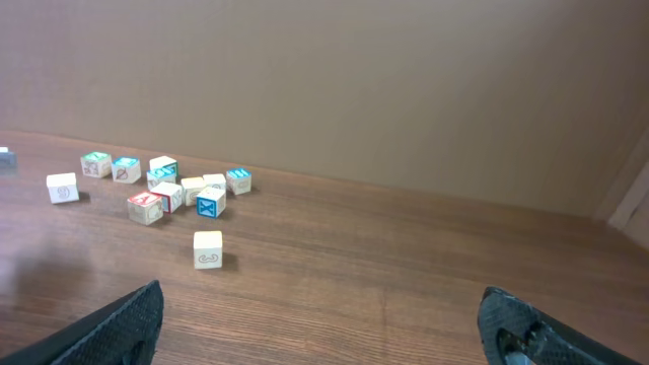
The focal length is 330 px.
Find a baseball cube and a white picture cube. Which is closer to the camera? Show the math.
Baseball cube: at (167, 191), depth ≈ 45.1 cm
White picture cube: at (208, 239), depth ≈ 36.7 cm
Compare the depths: 36.7 < 45.1
Answer: white picture cube
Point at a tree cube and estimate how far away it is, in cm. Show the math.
Pixel: (145, 203)
Edge pixels: (145, 192), (145, 224)
Size in the image = 224 - 192 = 32 px
Real size ≈ 4.3 cm
Distance from the camera = focal length * real size / size in the image = 330 * 4.3 / 32 = 44.3 cm
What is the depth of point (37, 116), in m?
0.631
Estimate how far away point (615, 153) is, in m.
0.588
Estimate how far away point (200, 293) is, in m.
0.335
